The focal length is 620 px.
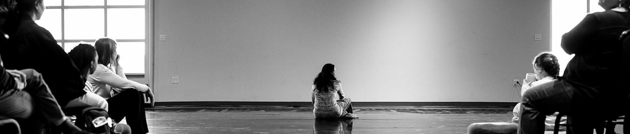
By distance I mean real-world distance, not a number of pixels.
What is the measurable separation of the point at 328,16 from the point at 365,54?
2.61ft

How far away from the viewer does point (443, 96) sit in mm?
9179

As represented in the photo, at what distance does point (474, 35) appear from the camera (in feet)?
29.9

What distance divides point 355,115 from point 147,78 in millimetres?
3811

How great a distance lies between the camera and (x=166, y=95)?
9.25 meters

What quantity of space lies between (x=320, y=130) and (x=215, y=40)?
14.3 ft

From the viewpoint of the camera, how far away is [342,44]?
9164mm

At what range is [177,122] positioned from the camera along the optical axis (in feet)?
19.9

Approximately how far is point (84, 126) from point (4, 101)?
45 centimetres

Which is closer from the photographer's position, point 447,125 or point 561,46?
point 561,46

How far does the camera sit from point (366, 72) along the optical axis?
30.1 feet

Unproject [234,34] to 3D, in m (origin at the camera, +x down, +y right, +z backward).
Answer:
(-0.49, -1.20, -9.21)

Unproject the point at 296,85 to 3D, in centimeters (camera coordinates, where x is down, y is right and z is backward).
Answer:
(27, -27, -923)

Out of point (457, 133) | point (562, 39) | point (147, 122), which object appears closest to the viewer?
point (562, 39)

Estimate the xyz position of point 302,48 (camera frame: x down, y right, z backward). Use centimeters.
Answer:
(-27, -18, -917)

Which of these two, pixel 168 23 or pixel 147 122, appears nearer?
pixel 147 122

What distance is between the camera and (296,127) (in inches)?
216

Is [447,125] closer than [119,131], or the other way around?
[119,131]

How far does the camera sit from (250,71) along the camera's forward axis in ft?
30.4

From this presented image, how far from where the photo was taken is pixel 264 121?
625 cm

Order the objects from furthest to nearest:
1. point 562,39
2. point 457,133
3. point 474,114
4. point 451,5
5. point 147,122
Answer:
point 451,5
point 474,114
point 147,122
point 457,133
point 562,39

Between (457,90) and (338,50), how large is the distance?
186cm

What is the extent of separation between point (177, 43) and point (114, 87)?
5.77 meters
